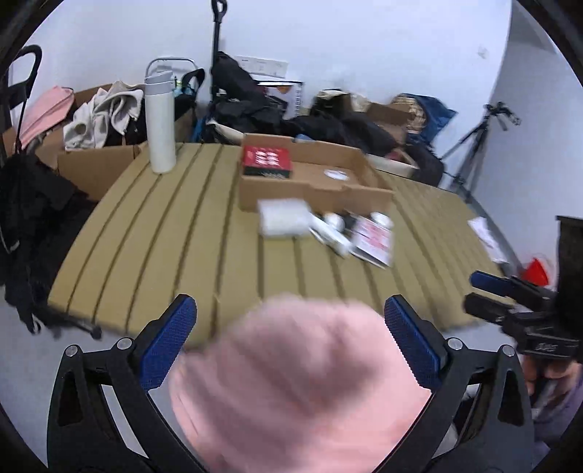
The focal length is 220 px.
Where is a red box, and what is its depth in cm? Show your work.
Location: (259, 161)
Endpoints: (242, 160), (291, 163)
Span in pixels = √((291 − 242)² + (163 − 160)²) = 49 px
True span ≈ 10.5 cm
Distance from the camera = focal length × true span / span in pixels = 220 × 10.5 / 49 = 47.1 cm
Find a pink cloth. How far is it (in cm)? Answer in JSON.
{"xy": [306, 386], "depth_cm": 16.1}
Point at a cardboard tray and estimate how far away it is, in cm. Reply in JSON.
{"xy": [363, 193], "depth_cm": 40.6}
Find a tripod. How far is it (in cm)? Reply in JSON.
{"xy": [470, 170], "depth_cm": 100.4}
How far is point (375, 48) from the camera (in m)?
0.75
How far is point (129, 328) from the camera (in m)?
0.20
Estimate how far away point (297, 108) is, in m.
0.92
